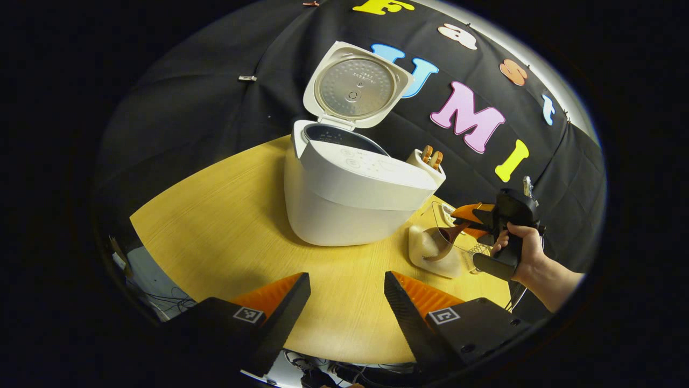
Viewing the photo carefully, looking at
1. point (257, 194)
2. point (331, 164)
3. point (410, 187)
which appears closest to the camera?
point (331, 164)

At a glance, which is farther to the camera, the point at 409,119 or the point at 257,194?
the point at 409,119

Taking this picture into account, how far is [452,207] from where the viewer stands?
72.7 centimetres

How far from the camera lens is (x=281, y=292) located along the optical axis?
0.102 metres

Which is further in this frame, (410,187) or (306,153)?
(410,187)

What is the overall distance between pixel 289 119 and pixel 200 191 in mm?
605

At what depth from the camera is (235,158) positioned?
35.5cm

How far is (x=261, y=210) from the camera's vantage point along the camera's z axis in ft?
0.918

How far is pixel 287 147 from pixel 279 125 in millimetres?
326

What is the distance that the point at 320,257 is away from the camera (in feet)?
0.849

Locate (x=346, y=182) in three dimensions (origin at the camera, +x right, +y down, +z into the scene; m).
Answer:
(0.000, -0.017, 0.172)

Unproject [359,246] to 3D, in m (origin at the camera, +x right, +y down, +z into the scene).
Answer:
(0.025, 0.105, 0.317)

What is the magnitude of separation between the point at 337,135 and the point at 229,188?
10.98 inches

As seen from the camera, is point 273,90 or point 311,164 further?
point 273,90

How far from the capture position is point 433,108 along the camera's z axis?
58.1 centimetres

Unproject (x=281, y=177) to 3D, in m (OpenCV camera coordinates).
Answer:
(-0.149, -0.054, 0.379)

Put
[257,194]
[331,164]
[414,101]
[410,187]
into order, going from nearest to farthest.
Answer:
1. [331,164]
2. [410,187]
3. [257,194]
4. [414,101]

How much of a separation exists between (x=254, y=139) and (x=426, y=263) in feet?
2.937

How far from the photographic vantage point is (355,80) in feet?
1.004

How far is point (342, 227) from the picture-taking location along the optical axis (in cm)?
23.0

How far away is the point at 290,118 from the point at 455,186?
0.867 m

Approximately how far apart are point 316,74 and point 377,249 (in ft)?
1.414

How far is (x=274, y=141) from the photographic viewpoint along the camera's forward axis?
506 millimetres
